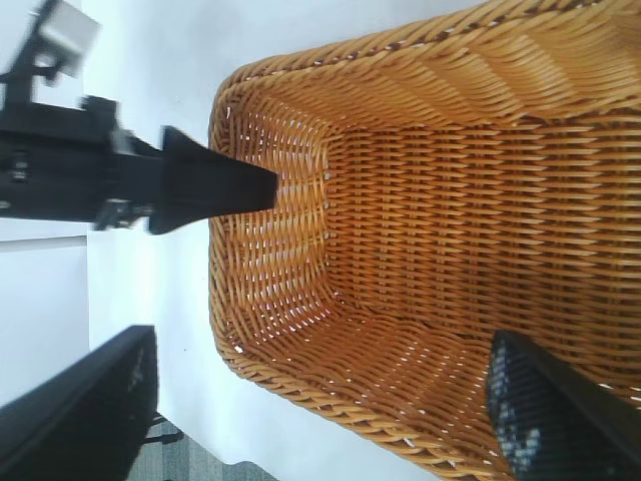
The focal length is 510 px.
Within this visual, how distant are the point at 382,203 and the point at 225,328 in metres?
0.125

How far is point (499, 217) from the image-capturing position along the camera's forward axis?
0.270 meters

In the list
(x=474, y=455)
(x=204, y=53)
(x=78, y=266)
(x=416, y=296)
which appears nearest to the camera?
(x=474, y=455)

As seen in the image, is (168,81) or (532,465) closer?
(532,465)

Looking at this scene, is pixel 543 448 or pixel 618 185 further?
pixel 618 185

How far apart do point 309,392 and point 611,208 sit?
0.169 metres

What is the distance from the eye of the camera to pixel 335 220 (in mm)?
350

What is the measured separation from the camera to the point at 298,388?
0.270 meters

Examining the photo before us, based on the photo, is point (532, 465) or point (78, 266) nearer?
point (532, 465)

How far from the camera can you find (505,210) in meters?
0.269

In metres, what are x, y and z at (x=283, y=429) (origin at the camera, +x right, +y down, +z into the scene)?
(-0.032, 0.161, 0.415)

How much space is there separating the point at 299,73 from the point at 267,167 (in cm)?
8.8

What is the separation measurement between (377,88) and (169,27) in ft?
1.097

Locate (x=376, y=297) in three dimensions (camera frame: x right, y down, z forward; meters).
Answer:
(0.033, 0.044, 0.328)

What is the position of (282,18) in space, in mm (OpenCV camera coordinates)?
(-31, -160, 391)

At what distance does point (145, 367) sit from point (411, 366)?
18.4cm

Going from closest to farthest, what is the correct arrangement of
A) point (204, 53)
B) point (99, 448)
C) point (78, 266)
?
point (99, 448), point (204, 53), point (78, 266)

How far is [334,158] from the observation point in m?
0.347

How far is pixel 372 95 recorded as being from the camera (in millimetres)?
273

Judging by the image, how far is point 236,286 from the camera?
0.330 metres

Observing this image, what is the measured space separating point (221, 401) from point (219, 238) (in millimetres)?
222

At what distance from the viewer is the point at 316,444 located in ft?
1.270

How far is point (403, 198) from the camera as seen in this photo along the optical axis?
0.311m
